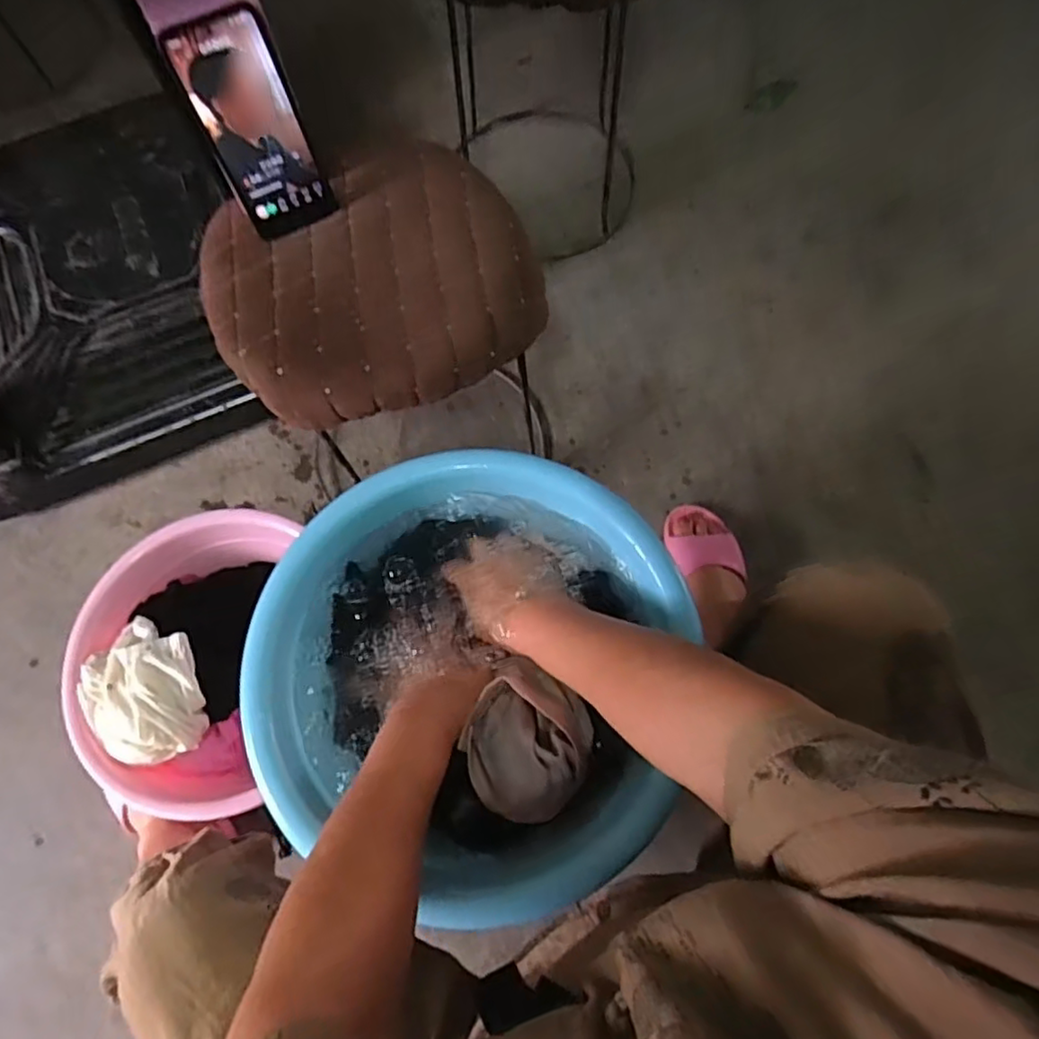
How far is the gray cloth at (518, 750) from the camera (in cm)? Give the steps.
Edges: (562, 683), (497, 815)
Real span ≈ 11.3 cm
Span in the image = √((562 - 497)² + (815 - 683)²) = 147 px
Focal length ≈ 640 px
Distance from the camera = focal length · real span / span in the image = 640 · 11.3 / 147 = 49.2 cm
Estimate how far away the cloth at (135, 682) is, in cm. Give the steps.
Edges: (143, 616), (143, 765)
Real span ≈ 17.8 cm
Span in the image = 765 - 616 = 149 px
Distance from the camera = focal length · real span / span in the image = 640 · 17.8 / 149 = 76.5 cm
